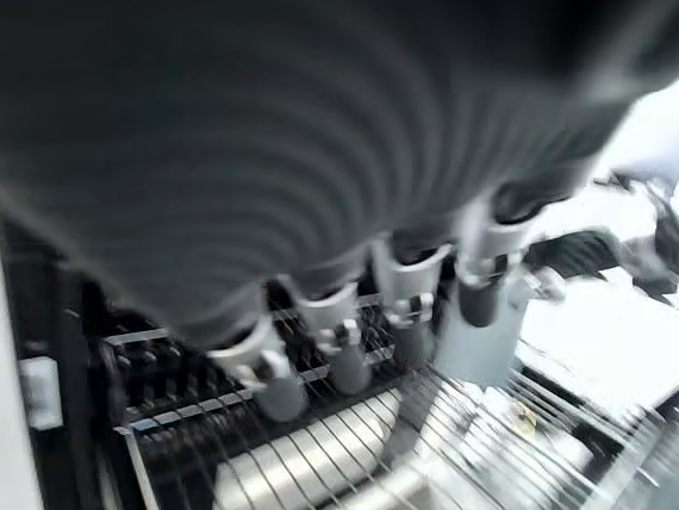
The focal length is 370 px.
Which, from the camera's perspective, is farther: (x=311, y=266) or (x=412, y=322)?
(x=412, y=322)

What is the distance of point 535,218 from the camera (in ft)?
0.424

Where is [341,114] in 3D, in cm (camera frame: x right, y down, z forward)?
(0.0, -2.7, 7.4)

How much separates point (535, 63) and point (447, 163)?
2.4 cm

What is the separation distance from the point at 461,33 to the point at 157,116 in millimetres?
54

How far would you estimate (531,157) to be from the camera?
0.317 feet

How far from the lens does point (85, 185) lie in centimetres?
7.0

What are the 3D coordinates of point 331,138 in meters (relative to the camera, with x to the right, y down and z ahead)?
(-0.001, -0.023, 0.077)

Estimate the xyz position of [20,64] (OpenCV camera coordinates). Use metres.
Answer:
(-0.047, -0.028, 0.058)

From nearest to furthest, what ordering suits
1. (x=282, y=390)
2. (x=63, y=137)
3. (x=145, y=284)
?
(x=63, y=137) < (x=145, y=284) < (x=282, y=390)

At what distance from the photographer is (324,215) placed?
0.090 m

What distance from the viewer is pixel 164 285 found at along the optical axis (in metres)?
0.092

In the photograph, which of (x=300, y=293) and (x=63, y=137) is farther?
(x=300, y=293)

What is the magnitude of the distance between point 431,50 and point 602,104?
0.143 feet

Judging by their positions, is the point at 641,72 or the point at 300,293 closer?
the point at 641,72

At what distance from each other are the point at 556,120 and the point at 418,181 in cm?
3.3

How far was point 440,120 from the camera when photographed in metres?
0.077

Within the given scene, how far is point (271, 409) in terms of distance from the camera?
0.143m

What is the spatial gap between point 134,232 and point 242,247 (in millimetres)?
23

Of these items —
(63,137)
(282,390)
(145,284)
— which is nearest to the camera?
(63,137)

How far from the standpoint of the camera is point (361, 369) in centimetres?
18.2

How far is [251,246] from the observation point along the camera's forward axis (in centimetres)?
9.1
